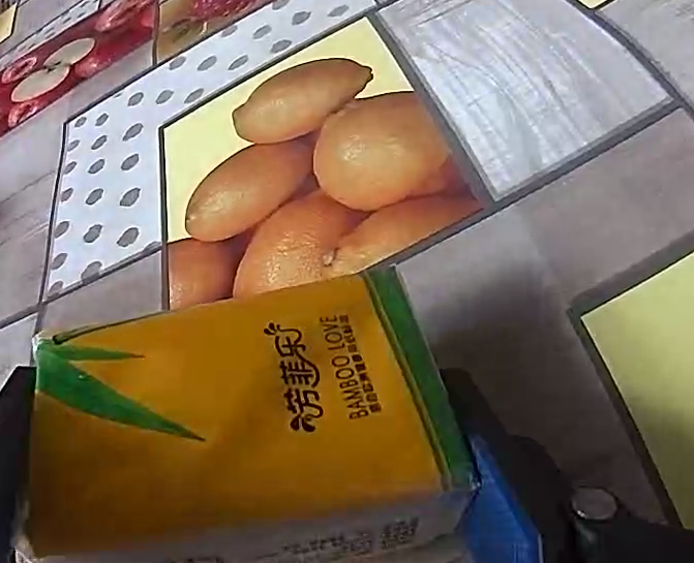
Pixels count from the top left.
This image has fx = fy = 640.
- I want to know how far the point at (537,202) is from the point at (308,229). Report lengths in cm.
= 6.6
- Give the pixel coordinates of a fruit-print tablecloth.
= (507,89)
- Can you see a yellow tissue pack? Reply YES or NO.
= YES.
